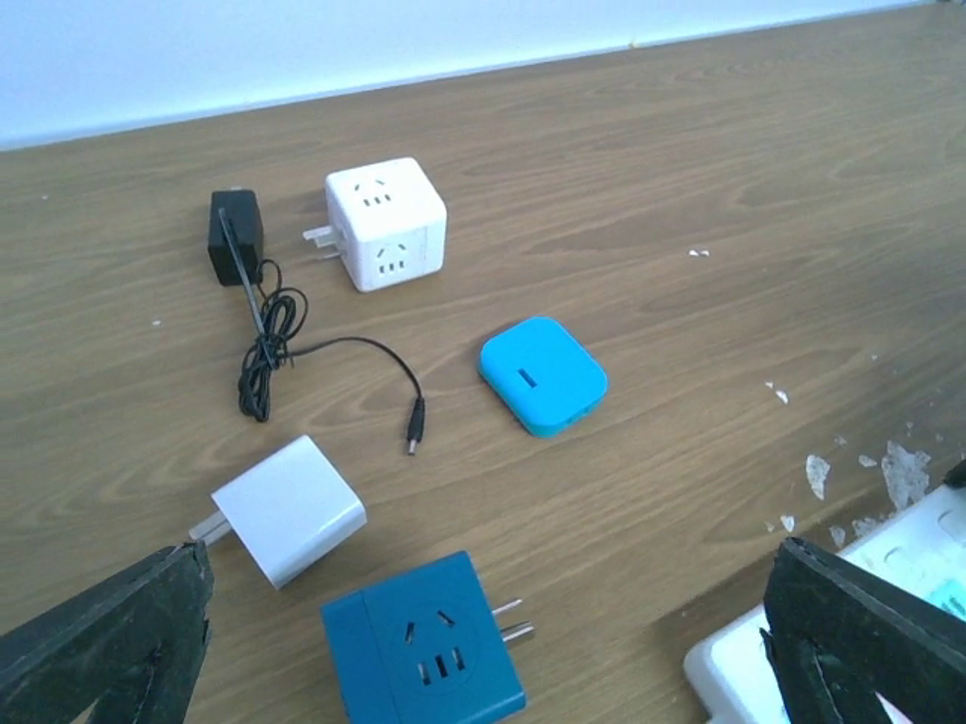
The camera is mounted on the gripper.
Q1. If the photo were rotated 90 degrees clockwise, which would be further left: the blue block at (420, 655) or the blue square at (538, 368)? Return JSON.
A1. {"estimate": "the blue block"}

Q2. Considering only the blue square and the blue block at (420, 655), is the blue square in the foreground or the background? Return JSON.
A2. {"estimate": "the background"}

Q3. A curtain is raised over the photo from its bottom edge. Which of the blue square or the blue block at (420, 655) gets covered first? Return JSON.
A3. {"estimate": "the blue block"}

